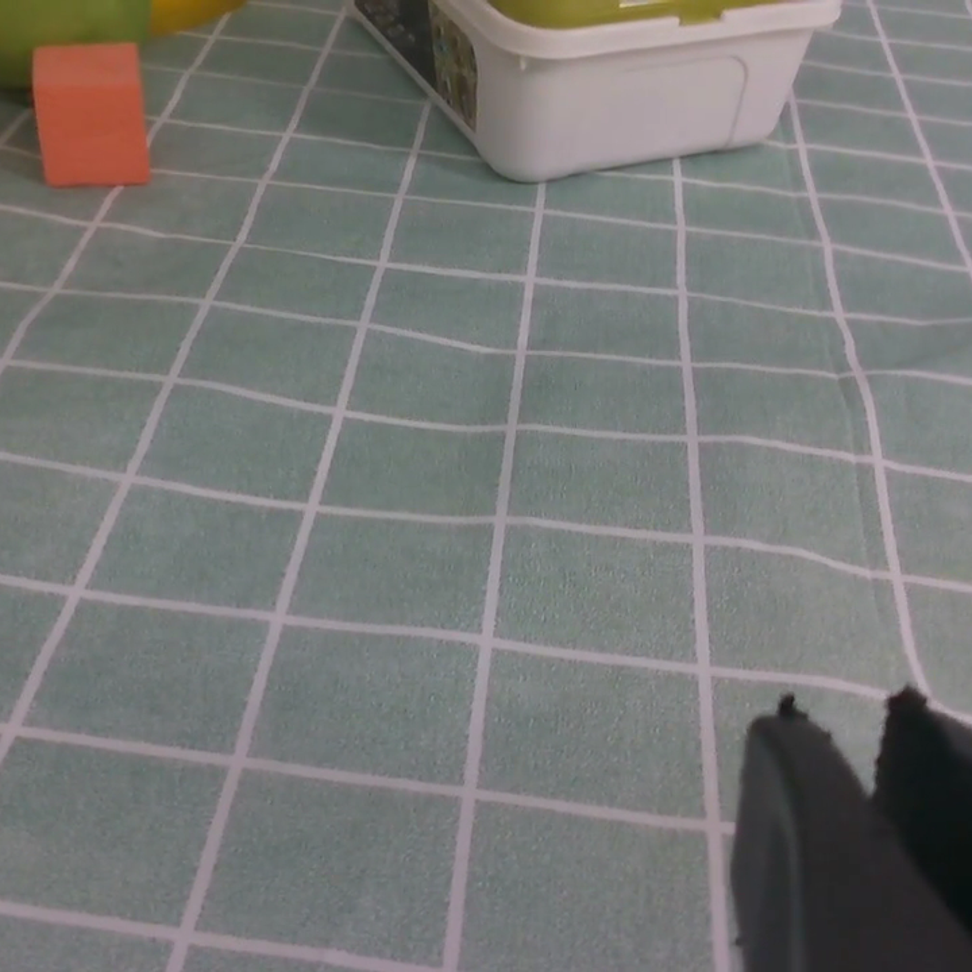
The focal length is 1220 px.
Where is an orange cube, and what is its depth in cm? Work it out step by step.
Pixel: (87, 83)
Edges: (36, 118), (144, 112)
Span in the image = sqrt((144 - 36)^2 + (118 - 112)^2) = 108 px
Physical span: about 3.5 cm
Distance = focal length * physical span / span in the image = 1220 * 3.5 / 108 = 39.5 cm
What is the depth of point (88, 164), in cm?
41.8
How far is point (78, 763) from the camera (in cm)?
24.9
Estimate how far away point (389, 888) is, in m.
0.231
